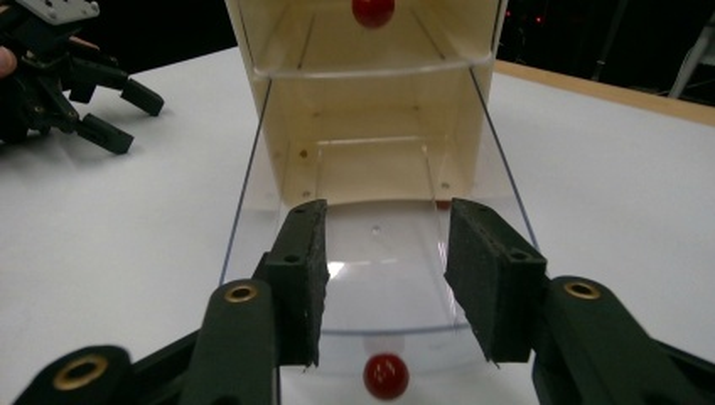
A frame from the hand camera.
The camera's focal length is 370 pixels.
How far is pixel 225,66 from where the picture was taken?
Depth: 51.0 cm.
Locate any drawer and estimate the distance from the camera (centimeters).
380,253, 22.7 cm
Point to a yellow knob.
I can't find the yellow knob in this picture.
